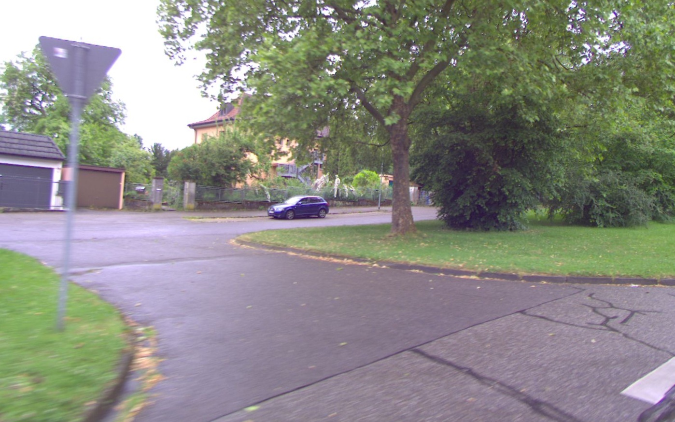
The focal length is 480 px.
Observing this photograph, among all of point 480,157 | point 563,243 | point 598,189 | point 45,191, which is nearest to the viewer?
point 563,243

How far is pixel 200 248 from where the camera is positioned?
49.1 ft

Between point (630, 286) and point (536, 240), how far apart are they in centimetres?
589

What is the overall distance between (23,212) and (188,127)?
2753 centimetres

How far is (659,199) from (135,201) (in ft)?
94.7

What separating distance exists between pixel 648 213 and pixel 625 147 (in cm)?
396

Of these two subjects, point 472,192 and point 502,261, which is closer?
point 502,261

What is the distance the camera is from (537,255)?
418 inches

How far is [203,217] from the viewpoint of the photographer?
27998 millimetres

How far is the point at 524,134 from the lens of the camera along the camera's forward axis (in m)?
16.4

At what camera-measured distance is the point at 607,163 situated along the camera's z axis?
24.3m

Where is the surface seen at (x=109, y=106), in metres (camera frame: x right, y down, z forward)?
(-25.98, -11.41, 54.65)

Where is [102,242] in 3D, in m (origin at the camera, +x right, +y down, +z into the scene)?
(-7.72, 0.99, 15.86)

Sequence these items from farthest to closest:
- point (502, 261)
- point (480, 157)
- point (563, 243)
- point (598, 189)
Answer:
1. point (598, 189)
2. point (480, 157)
3. point (563, 243)
4. point (502, 261)

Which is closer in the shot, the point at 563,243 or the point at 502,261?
the point at 502,261

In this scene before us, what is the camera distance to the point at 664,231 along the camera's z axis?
58.7 feet

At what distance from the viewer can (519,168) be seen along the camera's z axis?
17.8 metres

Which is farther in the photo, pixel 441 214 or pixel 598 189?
pixel 598 189

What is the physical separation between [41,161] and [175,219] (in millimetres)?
10216

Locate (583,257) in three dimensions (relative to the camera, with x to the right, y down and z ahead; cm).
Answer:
(531, 97, 1034)

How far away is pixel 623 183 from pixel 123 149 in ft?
99.3

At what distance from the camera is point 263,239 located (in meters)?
15.5

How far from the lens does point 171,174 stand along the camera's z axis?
109ft
